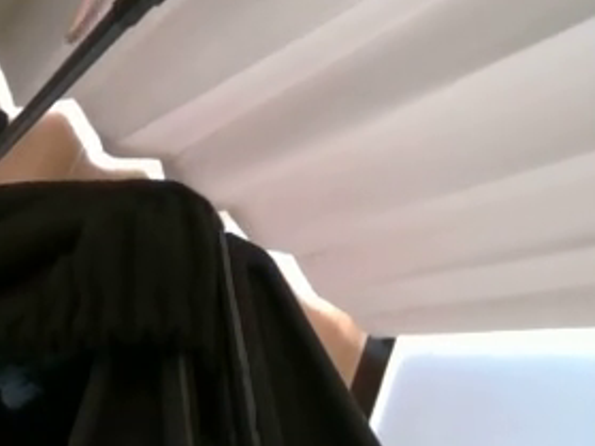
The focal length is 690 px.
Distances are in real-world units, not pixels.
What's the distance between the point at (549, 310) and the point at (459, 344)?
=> ~0.25 m.
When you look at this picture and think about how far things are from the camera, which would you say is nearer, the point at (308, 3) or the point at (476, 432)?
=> The point at (308, 3).
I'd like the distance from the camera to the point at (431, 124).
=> ~0.99 m.
